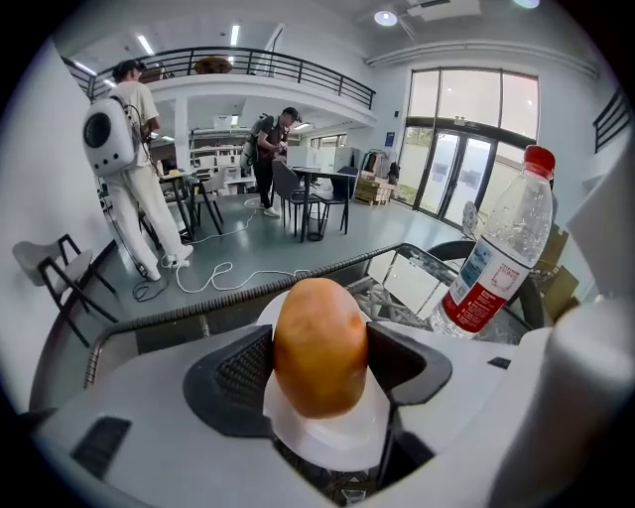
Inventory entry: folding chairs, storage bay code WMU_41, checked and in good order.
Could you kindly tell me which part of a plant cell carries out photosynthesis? The chloroplast.
How far off is the surface at (344, 163) from whoever took this picture in feet? No need to be exact. Tell me briefly. Roughly 16 feet.
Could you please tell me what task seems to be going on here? The gripper seems to be picking up or placing an orange-brown, rounded item at a white plate.
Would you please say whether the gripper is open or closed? The gripper's jaws are partly open, with a rounded item between them.
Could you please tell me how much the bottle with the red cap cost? Sorry, the photo can't tell me that.
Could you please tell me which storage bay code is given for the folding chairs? The storage bay code given for the folding chairs is WMU_41.
